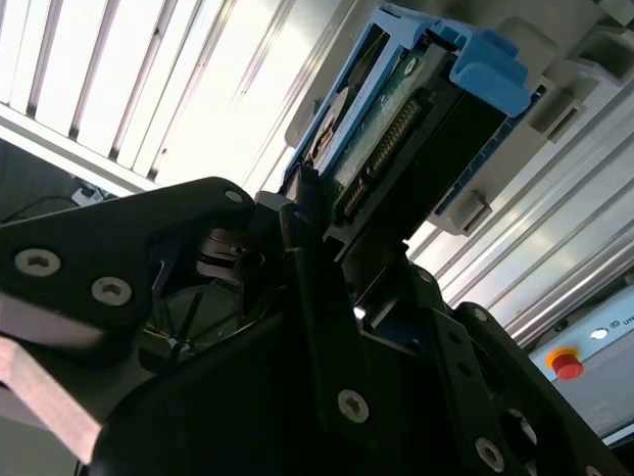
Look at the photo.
Q1. What depth does the camera see the disk at (x=398, y=144) at?
A1. around 11.0 cm

Q2. Is point (x=189, y=100) more distant from the camera than 83 cm?
A2. no

Q3. Find the distance between point (x=227, y=124) and the camera.
A3. around 37.4 cm

Q4. depth from camera for point (x=357, y=219)
A4. around 12.3 cm

Q5. How far from the camera would you say point (x=487, y=403) is?
A5. around 8.1 cm

Q6. In the actual world, point (x=487, y=403) is how far from the disk at (x=398, y=144)?
A6. around 6.7 cm

